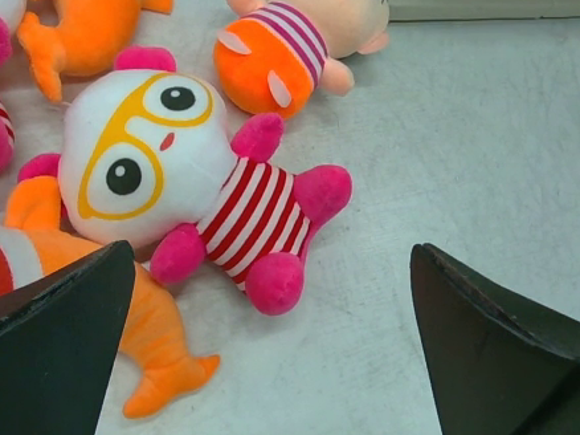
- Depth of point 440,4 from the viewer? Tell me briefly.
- Roughly 20 in from the viewpoint.
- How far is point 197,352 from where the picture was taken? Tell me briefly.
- Approximately 14 in.
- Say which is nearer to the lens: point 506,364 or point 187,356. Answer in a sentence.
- It looks like point 506,364 is nearer.
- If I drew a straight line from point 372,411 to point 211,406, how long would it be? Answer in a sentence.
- My estimate is 5 in.
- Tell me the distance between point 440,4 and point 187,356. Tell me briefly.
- Roughly 16 in in a straight line.
